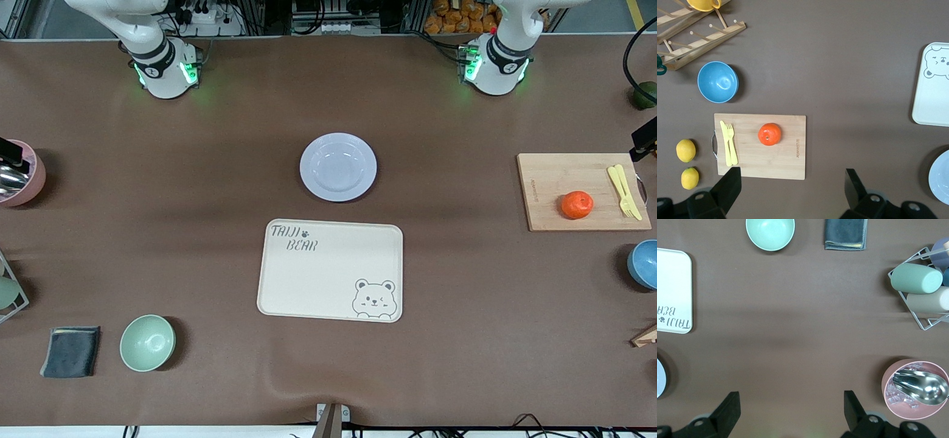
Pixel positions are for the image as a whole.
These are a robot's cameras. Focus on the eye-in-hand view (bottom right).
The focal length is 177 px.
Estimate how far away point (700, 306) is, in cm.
58.4
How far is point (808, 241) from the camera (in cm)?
53.5
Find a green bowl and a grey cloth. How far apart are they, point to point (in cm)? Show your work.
Green bowl: pixel (770, 233), depth ≈ 52.7 cm
Grey cloth: pixel (845, 234), depth ≈ 51.7 cm
Difference across the image ≈ 22.3 cm
Depth difference = 52.7 - 51.7 = 1.0 cm
Distance = √(difference across the image² + depth difference²) = √(22.3² + 1.0²) = 22.3 cm
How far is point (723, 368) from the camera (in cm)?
62.7
